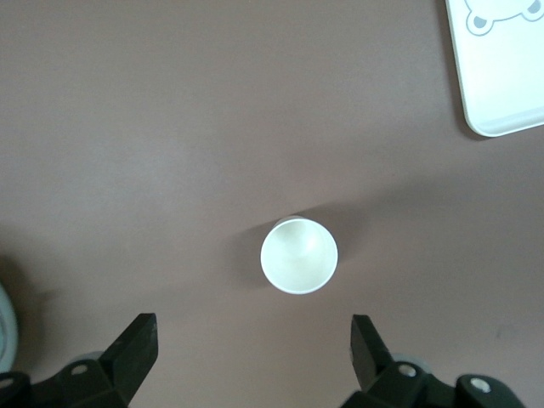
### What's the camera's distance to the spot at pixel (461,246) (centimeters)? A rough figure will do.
About 41 centimeters.

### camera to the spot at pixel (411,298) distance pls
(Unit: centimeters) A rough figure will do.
About 42 centimeters.

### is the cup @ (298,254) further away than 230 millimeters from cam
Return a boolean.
True

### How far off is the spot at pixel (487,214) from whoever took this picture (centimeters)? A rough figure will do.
About 41 centimeters.

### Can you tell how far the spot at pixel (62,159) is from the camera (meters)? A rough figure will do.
About 0.39 meters.

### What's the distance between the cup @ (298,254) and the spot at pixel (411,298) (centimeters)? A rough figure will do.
About 16 centimeters.

